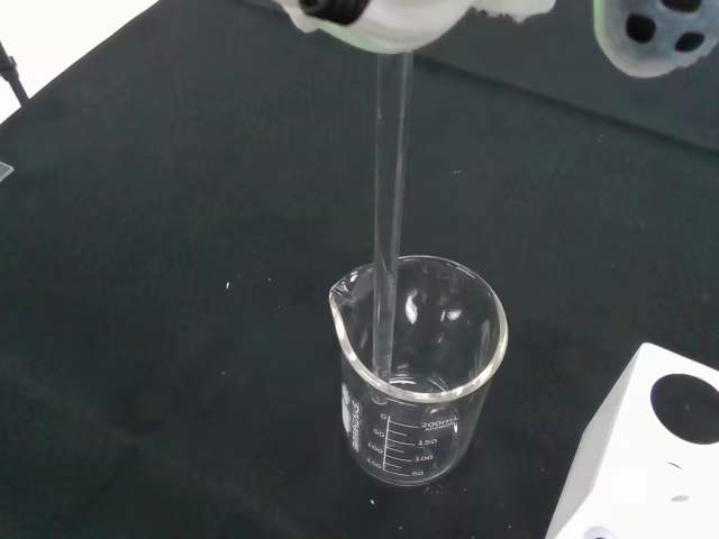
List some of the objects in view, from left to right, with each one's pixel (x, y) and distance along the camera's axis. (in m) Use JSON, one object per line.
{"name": "glass beaker", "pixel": [411, 428], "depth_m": 0.274}
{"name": "white box with holes", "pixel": [646, 465], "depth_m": 0.248}

